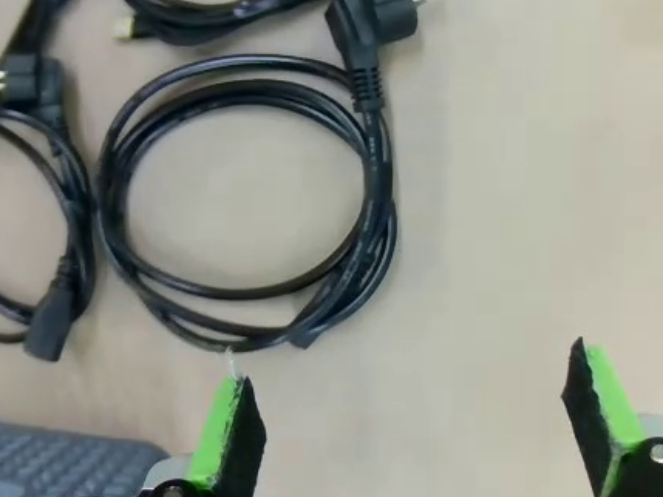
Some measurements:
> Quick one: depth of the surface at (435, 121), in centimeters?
About 26.7 centimeters
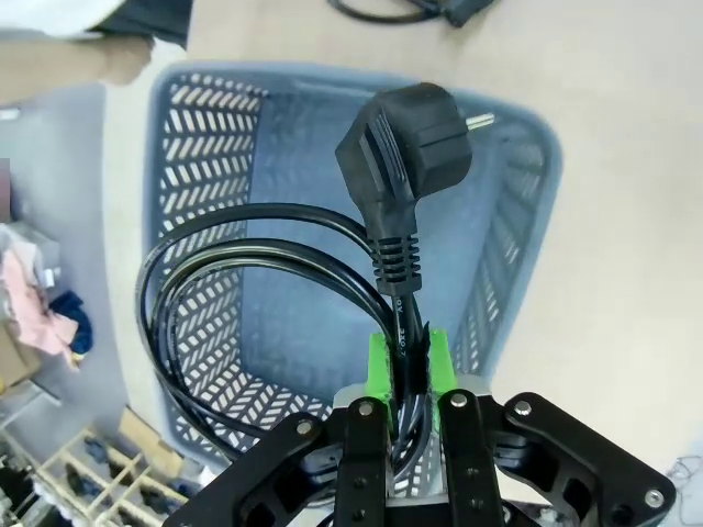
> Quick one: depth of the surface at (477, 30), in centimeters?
About 24.7 centimeters
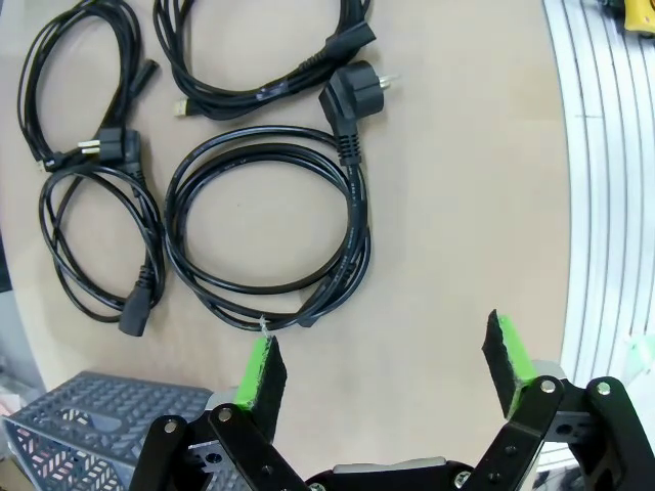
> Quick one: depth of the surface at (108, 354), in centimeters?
About 33.5 centimeters
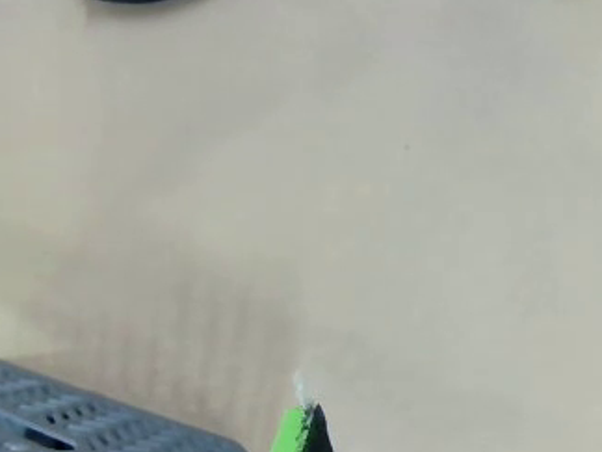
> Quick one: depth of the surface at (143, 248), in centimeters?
About 36.5 centimeters
